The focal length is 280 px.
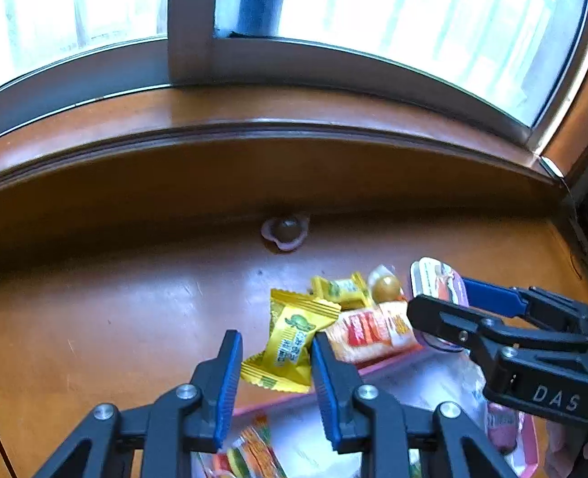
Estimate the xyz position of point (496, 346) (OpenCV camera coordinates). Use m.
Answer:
(0.104, 0.052, 0.106)

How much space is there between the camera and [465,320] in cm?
13.1

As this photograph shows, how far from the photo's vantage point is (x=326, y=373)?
91 mm

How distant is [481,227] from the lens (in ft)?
1.320

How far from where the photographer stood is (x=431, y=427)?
61 mm

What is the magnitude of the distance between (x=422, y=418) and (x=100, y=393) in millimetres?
222

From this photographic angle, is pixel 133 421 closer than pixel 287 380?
Yes

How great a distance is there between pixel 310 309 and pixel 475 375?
229 millimetres

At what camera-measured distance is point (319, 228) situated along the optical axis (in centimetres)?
31.1

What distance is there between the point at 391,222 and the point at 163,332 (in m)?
0.292

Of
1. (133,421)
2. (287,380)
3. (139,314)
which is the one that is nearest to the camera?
(133,421)

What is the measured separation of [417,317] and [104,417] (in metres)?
0.165

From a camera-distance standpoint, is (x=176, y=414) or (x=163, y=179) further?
(x=163, y=179)

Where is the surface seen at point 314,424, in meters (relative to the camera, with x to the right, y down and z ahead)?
(0.018, 0.142, 0.181)

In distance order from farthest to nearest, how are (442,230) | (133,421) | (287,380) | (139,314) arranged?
(442,230) > (139,314) > (287,380) > (133,421)

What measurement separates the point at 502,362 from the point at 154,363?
0.757ft

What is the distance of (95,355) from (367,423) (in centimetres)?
21.8

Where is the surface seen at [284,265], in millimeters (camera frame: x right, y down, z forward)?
(-9, 26, 270)

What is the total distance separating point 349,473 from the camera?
15.8 cm

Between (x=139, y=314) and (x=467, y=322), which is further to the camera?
(x=139, y=314)

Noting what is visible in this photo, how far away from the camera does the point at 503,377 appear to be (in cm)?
9.2

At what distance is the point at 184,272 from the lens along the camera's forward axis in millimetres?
242

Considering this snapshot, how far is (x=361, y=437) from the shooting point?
0.204 feet
